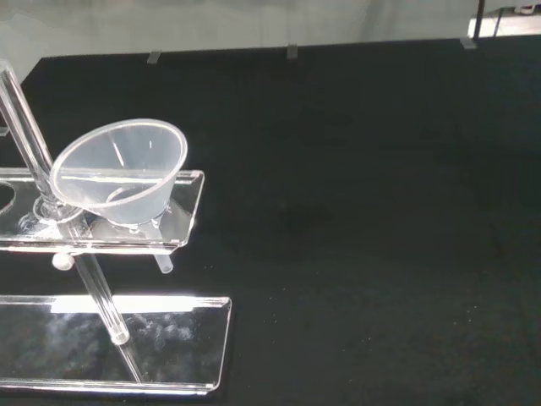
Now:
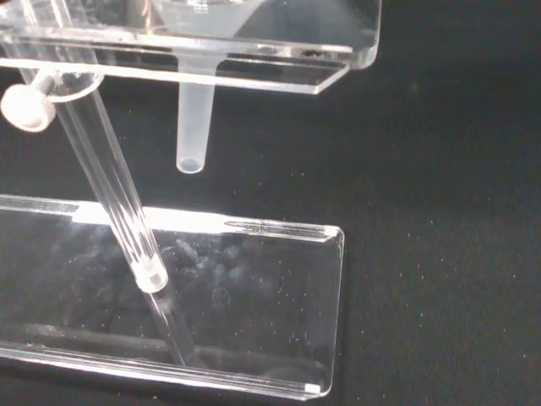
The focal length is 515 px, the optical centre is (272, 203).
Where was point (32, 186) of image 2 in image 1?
[45, 288]
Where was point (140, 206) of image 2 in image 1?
[111, 296]
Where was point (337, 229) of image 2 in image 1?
[228, 299]
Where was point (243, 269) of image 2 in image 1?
[173, 326]
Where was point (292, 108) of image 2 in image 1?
[206, 224]
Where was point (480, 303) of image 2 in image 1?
[304, 332]
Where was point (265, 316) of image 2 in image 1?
[185, 351]
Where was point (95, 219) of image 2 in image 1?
[85, 305]
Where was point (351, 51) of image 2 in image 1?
[178, 239]
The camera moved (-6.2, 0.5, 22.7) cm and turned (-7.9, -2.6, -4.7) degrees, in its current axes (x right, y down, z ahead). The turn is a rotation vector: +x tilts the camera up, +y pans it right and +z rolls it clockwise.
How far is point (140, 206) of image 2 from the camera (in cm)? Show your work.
Same point in image 1: (111, 296)
Lens distortion: small
Corrected for the turn = (111, 296) rotated by (7.9, 2.6, 4.7) degrees = (134, 211)
Parallax in x = 134 - 140 = -6 px, too small to triangulate
Estimated depth ~ 23.1 cm
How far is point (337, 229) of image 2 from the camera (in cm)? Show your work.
Same point in image 1: (228, 299)
Lens distortion: small
Corrected for the turn = (228, 299) rotated by (7.9, 2.6, 4.7) degrees = (247, 224)
Parallax in x = 247 - 337 = -90 px
Pixels from centre = 247 - 272 = -25 px
Depth = (focal length * move right - pixels from centre * move ahead) / parallax = (515 * (-6.2) - (-25) * 22.7) / (-90) = (-3193 - (-567.5)) / (-90) = -2625.5 / (-90) = 29.2 cm
